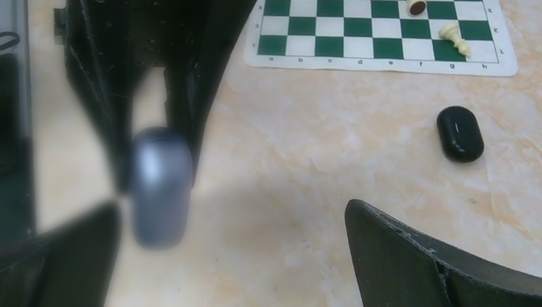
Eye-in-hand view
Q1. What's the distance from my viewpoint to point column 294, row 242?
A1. approximately 37.0 centimeters

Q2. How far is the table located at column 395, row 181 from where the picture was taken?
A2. approximately 40.1 centimeters

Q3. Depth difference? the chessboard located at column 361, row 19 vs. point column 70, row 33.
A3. approximately 34.5 centimeters

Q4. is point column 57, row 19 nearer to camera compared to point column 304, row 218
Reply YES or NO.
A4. YES

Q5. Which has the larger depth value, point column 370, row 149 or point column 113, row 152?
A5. point column 370, row 149

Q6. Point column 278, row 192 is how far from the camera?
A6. approximately 39.7 centimeters

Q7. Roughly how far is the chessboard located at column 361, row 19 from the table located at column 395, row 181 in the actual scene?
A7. approximately 24.3 centimeters

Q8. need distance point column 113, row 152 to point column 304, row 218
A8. approximately 24.5 centimeters

